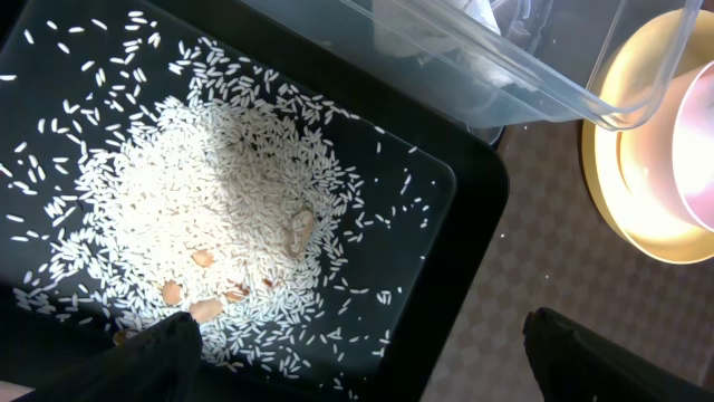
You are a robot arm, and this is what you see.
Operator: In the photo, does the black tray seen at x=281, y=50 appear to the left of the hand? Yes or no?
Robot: yes
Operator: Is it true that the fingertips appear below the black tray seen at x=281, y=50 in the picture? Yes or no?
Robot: yes
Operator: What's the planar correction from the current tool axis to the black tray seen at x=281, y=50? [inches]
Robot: left by 1.6 / up by 2.4
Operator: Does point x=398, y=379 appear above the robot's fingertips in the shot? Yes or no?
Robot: no
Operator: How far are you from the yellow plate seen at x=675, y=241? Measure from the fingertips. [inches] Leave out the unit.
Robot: 12.4
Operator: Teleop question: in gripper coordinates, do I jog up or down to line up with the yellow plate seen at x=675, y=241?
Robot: down
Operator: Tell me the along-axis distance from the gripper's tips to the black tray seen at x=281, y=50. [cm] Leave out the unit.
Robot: 13.2
